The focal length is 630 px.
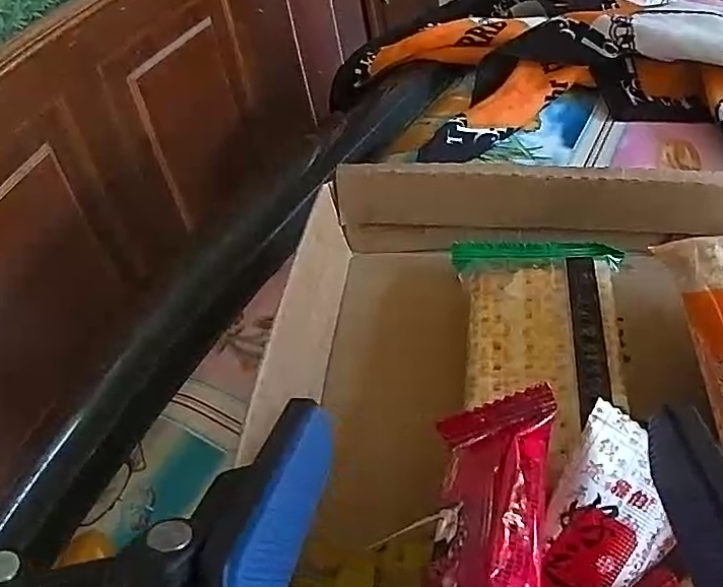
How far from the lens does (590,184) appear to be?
20.9cm

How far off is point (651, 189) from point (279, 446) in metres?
0.168

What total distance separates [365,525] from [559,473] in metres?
0.063

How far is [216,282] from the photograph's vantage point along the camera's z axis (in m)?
0.272

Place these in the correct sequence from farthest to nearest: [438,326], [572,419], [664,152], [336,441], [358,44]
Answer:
[358,44], [664,152], [438,326], [336,441], [572,419]

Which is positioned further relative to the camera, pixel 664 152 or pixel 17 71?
pixel 17 71

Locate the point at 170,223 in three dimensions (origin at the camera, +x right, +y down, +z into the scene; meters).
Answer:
(-0.360, -0.122, 1.122)

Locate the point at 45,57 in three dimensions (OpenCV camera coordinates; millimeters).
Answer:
(-484, -327, 793)

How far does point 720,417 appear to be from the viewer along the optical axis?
0.431ft

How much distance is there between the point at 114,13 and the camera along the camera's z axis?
883 mm

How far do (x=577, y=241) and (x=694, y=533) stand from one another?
162 mm

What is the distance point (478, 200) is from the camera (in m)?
0.223

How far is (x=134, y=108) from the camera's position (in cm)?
98.3

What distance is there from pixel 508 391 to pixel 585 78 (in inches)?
9.19

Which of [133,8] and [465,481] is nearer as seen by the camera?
[465,481]

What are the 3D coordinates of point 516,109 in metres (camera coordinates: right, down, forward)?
(0.080, -0.097, 0.311)

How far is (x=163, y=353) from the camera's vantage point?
250mm

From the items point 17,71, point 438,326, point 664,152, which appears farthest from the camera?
point 17,71

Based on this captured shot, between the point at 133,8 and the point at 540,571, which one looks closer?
the point at 540,571

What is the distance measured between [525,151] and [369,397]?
0.166 metres

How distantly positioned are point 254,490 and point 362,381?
0.120m

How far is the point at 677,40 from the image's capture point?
28.0cm

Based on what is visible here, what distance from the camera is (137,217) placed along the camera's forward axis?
3.430ft
